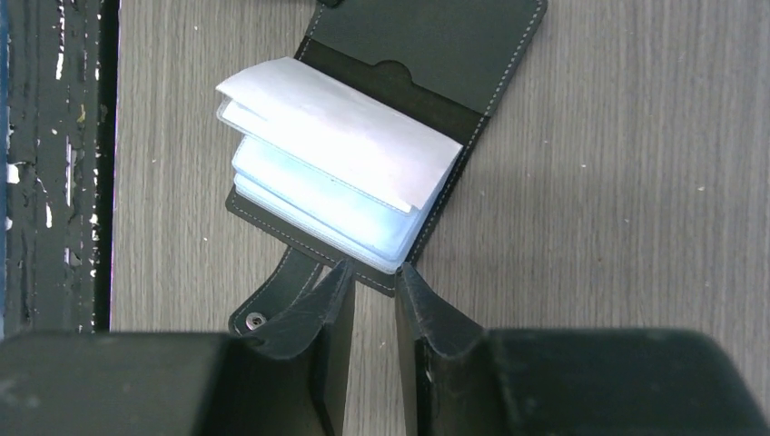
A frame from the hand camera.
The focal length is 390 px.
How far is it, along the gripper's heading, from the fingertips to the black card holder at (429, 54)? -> about 10.7 cm
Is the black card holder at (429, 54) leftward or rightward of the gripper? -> right
